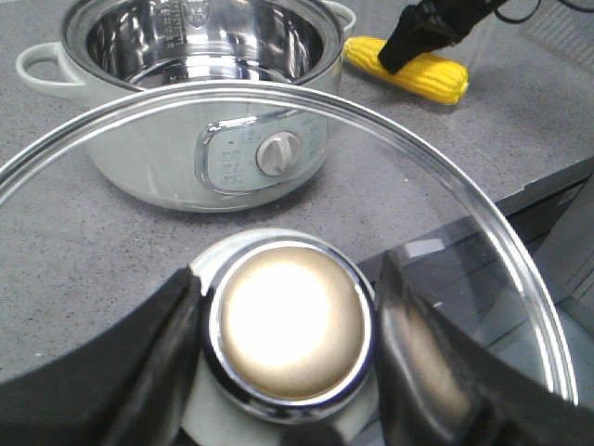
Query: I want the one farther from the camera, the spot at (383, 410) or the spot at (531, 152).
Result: spot at (531, 152)
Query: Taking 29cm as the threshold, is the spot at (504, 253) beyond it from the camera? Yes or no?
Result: no
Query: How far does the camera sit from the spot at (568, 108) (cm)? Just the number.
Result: 60.9
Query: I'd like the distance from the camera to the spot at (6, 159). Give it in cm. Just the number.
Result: 45.3
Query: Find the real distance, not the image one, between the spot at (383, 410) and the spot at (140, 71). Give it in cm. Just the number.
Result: 45.6
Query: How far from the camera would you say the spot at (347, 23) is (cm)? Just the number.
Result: 49.0
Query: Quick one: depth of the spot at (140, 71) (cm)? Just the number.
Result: 47.8
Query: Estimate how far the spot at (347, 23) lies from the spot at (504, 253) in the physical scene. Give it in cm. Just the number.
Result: 37.0
